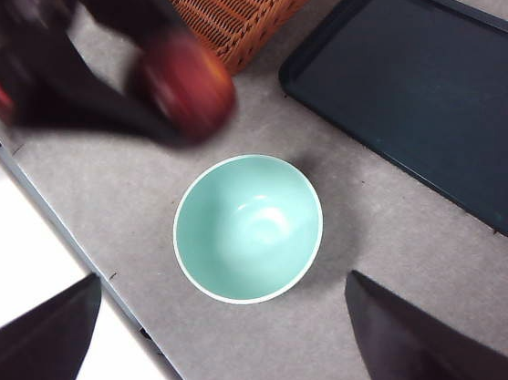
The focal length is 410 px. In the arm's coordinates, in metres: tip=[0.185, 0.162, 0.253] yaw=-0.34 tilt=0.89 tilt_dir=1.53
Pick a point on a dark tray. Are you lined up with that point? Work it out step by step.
Dark tray: at (403, 66)
Spot straight below the gripper: (324, 351)
Offset right in the picture ≈ 0.099 m
Offset up in the picture ≈ 0.243 m
Picture right, in the arm's axes = (cos(yaw), sin(yaw)) = (cos(-0.34), sin(-0.34)) = (0.943, -0.333)
Picture up, in the arm's axes = (-sin(yaw), cos(yaw)) = (0.333, 0.943)
Move = offset right * picture right + offset up * picture up = 0.099 * (0.943, -0.333) + 0.243 * (0.333, 0.943) = (0.174, 0.196) m
Target = tip + move = (0.185, 0.162) + (0.174, 0.196) = (0.359, 0.358) m
Length of the move = sqrt(0.174^2 + 0.196^2) = 0.262 m
Lined up (within 0.02 m)? 0.262 >= 0.02, so no
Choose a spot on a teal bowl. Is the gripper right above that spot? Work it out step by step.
Teal bowl: at (247, 223)
Spot straight below the gripper: (324, 351)
Offset right in the picture ≈ -0.056 m
Offset up in the picture ≈ 0.108 m
Picture right, in the arm's axes = (cos(yaw), sin(yaw)) = (cos(-0.34), sin(-0.34)) = (0.943, -0.333)
Picture up, in the arm's axes = (-sin(yaw), cos(yaw)) = (0.333, 0.943)
Move = offset right * picture right + offset up * picture up = -0.056 * (0.943, -0.333) + 0.108 * (0.333, 0.943) = (-0.017, 0.120) m
Target = tip + move = (0.185, 0.162) + (-0.017, 0.120) = (0.168, 0.282) m
Length of the move = sqrt((-0.017)^2 + 0.120^2) = 0.121 m
Lined up (within 0.02 m)? 0.121 >= 0.02, so no
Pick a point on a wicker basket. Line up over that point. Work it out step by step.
Wicker basket: at (233, 7)
Spot straight below the gripper: (324, 351)
Offset right in the picture ≈ -0.061 m
Offset up in the picture ≈ 0.364 m
Picture right, in the arm's axes = (cos(yaw), sin(yaw)) = (cos(-0.34), sin(-0.34)) = (0.943, -0.333)
Picture up, in the arm's axes = (-sin(yaw), cos(yaw)) = (0.333, 0.943)
Move = offset right * picture right + offset up * picture up = -0.061 * (0.943, -0.333) + 0.364 * (0.333, 0.943) = (0.064, 0.364) m
Target = tip + move = (0.185, 0.162) + (0.064, 0.364) = (0.249, 0.526) m
Length of the move = sqrt(0.064^2 + 0.364^2) = 0.370 m
Lined up to begin with (within 0.02 m)? 0.370 >= 0.02, so no
